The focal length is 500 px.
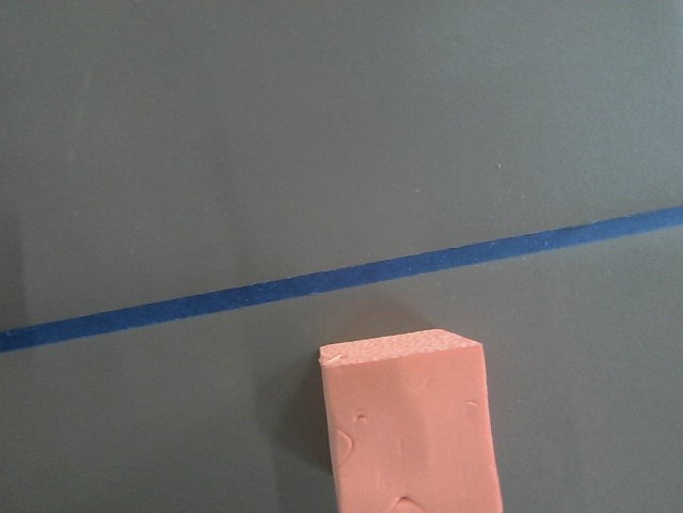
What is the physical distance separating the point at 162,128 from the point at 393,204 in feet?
0.386

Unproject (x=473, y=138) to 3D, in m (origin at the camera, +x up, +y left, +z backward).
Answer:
(0.061, -0.067, -0.250)

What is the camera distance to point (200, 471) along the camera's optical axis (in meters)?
0.232

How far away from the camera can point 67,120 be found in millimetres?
236

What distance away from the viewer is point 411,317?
9.59 inches

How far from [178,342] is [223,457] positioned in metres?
0.058

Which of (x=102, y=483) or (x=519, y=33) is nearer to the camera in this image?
(x=102, y=483)

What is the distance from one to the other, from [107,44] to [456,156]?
0.588 feet

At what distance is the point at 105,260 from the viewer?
0.234 m

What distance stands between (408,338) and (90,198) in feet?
0.537

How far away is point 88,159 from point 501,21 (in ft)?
0.711

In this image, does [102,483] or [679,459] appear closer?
[102,483]

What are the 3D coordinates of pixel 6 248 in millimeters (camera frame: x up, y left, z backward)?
(5, 157, -232)

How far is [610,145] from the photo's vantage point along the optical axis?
0.255m

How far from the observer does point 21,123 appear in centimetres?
23.5

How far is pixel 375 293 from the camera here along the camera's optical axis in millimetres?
243

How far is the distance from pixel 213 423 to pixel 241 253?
0.267 ft

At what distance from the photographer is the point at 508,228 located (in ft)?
0.818

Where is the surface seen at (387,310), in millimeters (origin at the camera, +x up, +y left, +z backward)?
(-25, -23, -243)

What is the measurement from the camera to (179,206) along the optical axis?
0.238 meters
